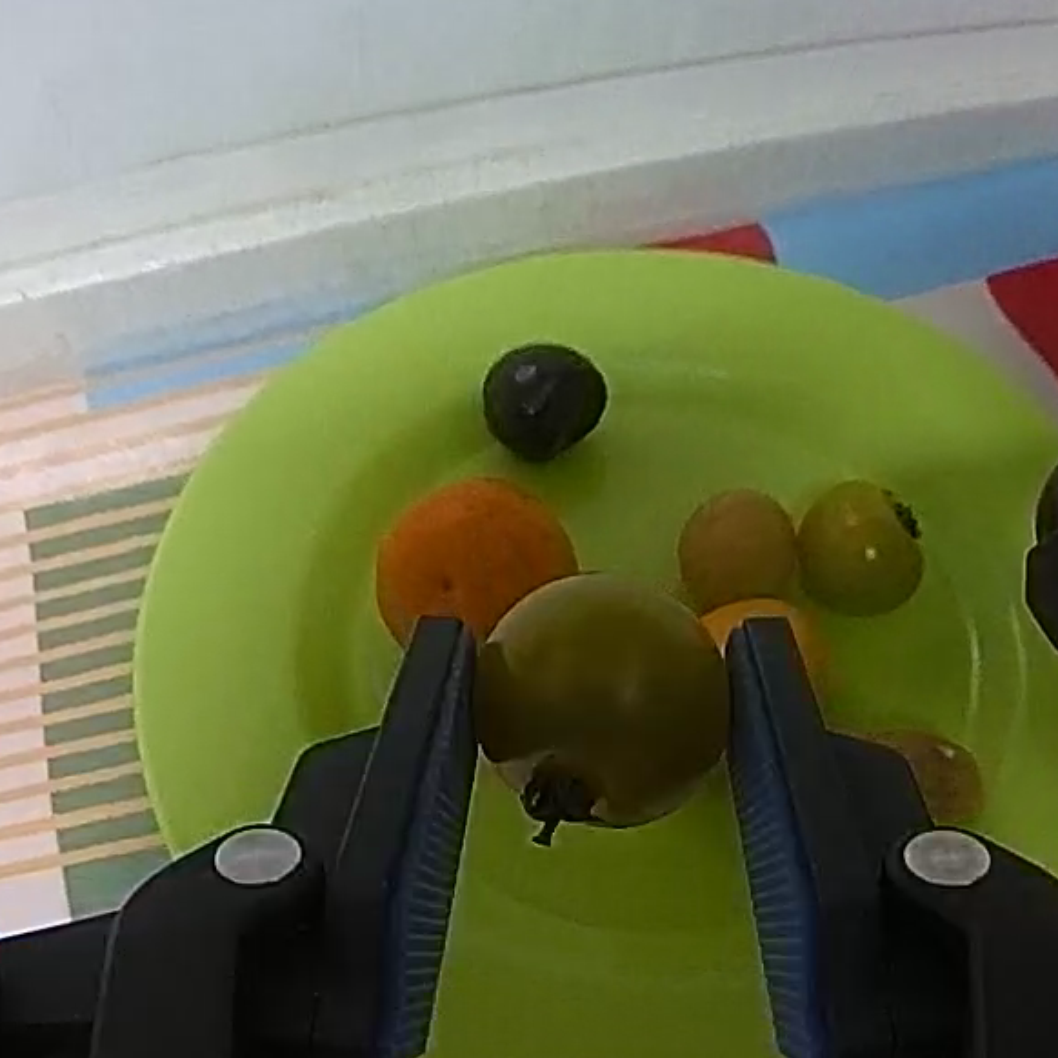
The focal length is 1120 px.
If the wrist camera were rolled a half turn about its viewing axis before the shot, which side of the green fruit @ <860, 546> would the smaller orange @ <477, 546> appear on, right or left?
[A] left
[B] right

B

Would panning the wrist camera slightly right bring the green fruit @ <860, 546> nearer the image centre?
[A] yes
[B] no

A

